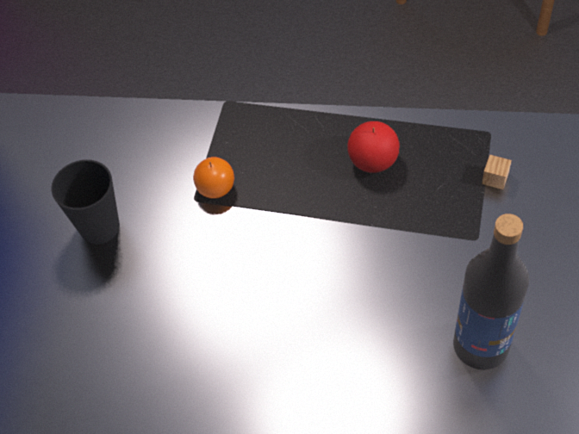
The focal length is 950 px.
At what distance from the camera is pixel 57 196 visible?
1.376 metres

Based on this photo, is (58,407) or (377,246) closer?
(58,407)

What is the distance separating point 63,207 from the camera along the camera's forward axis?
135.2 centimetres

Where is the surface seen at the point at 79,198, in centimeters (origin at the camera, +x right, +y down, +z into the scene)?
(-31.9, -2.8, 143.9)

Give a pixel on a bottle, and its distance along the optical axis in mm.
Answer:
(492, 299), 1136 mm

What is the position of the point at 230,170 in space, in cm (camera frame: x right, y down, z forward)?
(-9.0, -7.0, 145.1)

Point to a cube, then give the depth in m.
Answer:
(496, 171), 1.432 m

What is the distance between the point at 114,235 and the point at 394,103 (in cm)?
112.2

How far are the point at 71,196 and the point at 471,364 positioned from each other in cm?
63.2

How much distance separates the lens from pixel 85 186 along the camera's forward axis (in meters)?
1.430

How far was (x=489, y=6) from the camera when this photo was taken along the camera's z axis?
255.0 centimetres

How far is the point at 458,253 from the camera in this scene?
4.580 ft

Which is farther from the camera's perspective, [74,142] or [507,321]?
[74,142]

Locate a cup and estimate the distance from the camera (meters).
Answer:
(86, 191), 1.438 meters

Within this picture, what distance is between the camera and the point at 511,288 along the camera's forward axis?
1128 mm

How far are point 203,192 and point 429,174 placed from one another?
349 millimetres

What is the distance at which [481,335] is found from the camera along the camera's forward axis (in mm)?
1213

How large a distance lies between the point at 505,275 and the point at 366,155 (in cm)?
38.2

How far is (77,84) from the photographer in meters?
2.492

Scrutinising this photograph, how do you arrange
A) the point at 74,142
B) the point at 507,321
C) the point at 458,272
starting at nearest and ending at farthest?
the point at 507,321
the point at 458,272
the point at 74,142
